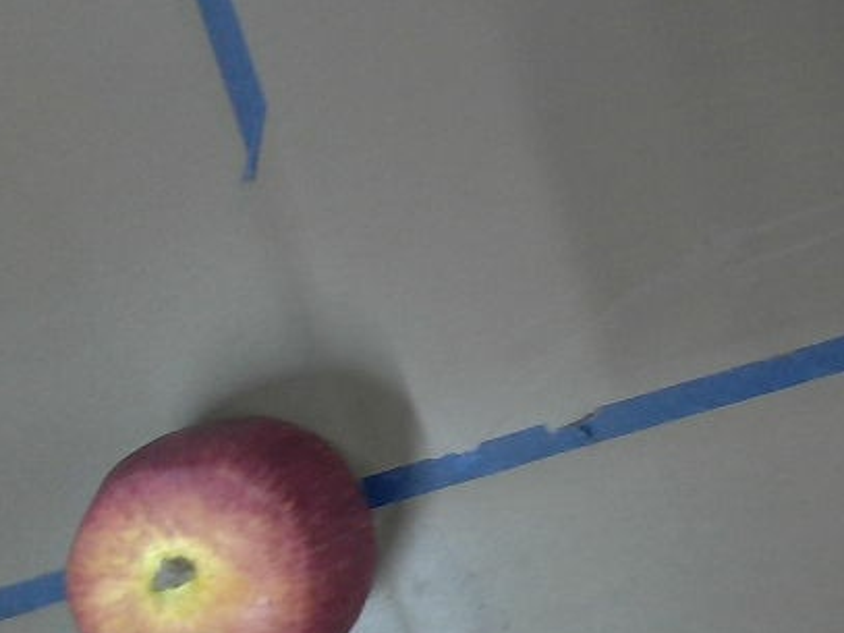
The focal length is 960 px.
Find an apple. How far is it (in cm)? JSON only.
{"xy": [220, 565], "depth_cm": 23.2}
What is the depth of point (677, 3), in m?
0.258
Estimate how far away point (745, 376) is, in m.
0.271
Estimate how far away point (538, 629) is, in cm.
28.7
